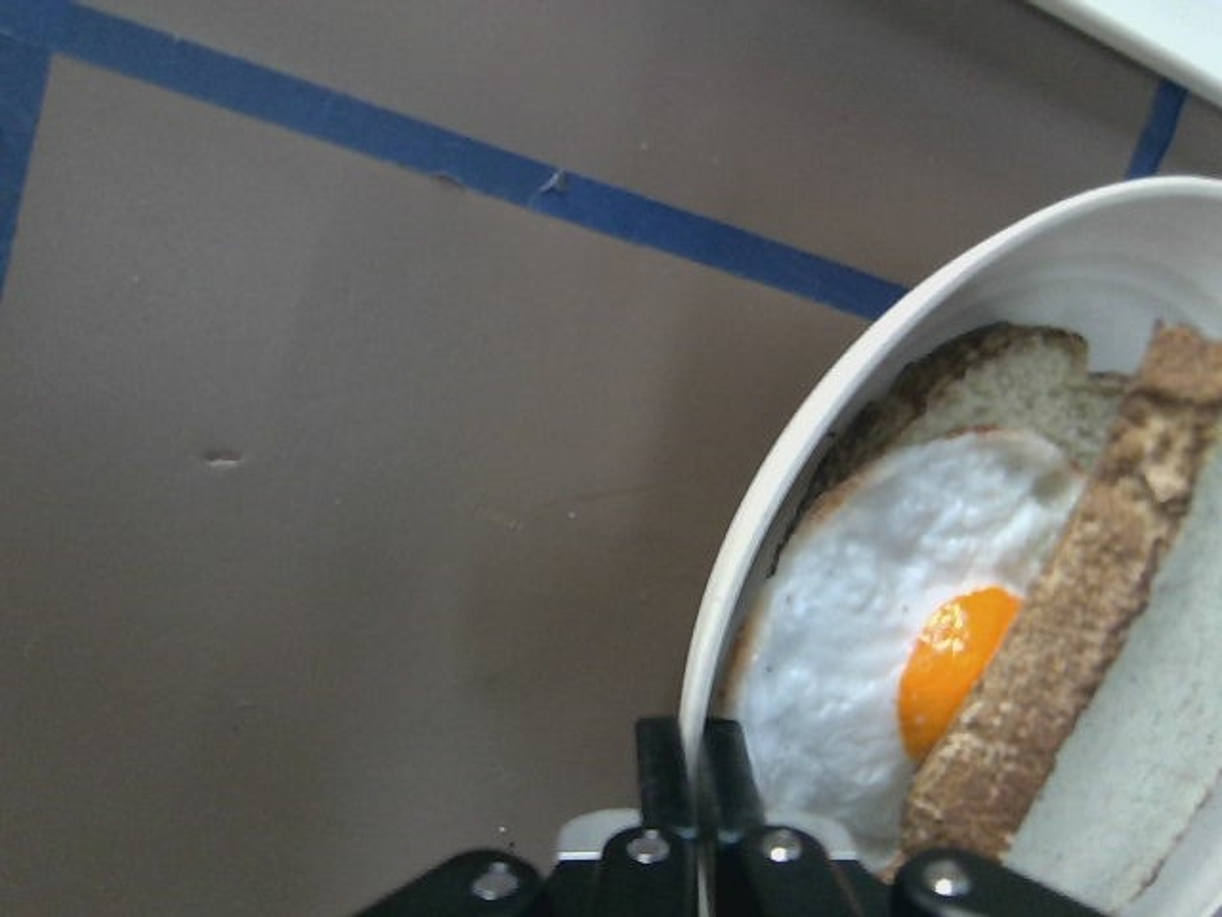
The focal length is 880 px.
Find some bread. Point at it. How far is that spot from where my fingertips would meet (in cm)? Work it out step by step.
Where the fingertips would meet: at (684, 778), depth ≈ 16.0 cm
Bread: at (978, 784), depth ≈ 15.3 cm
Forward = object depth - fingertip depth = 15.3 - 16.0 = -0.7 cm
Right of the fingertips ≈ 5.0 cm
Down from the fingertips ≈ -0.2 cm
Distance = √(forward² + right² + down²) = √((-0.7)² + 5.0² + (-0.2)²) = 5.1 cm
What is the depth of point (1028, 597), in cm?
15.8
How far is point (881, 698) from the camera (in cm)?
17.2
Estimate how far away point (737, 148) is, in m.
0.206
